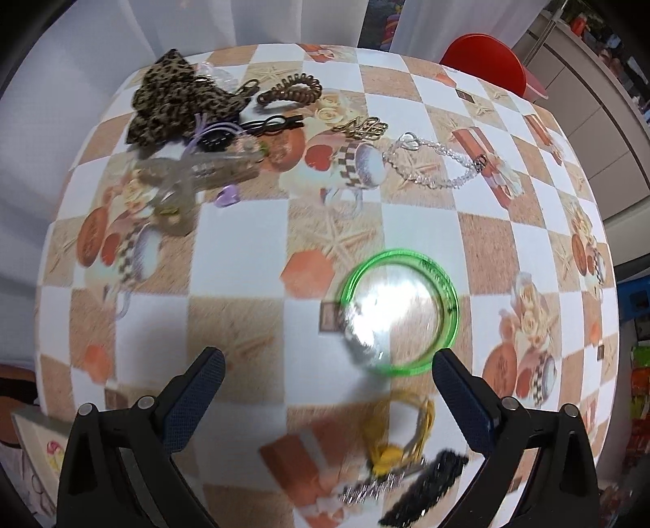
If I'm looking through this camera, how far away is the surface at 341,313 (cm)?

14.9

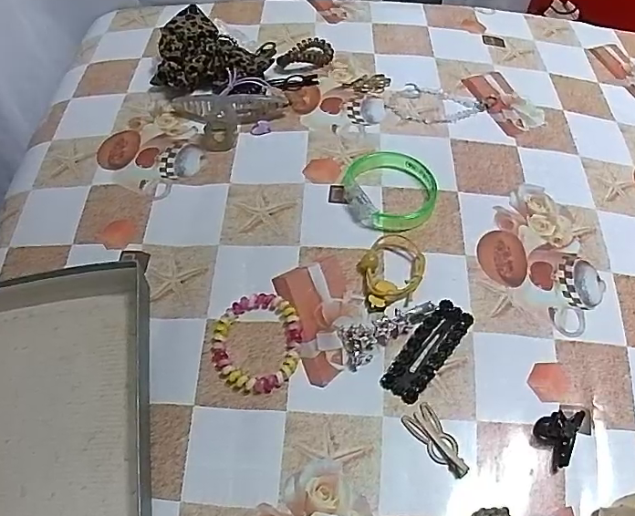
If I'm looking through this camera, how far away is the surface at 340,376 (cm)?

37.7

